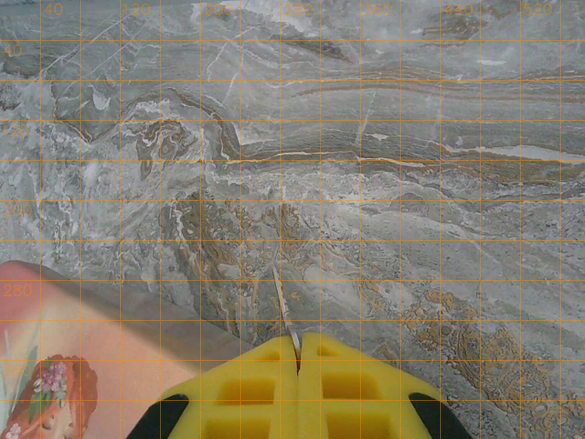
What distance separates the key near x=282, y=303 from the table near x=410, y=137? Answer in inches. 4
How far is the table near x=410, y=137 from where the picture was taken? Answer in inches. 8
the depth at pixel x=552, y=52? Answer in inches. 7
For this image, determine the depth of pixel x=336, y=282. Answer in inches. 7
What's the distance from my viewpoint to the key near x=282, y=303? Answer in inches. 7
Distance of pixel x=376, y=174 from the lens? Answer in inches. 8
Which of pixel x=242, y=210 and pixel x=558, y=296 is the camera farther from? pixel x=242, y=210
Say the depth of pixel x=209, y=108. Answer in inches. 10
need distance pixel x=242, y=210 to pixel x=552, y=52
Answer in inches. 7
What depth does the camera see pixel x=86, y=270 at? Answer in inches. 10
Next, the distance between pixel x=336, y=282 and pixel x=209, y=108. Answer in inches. 6
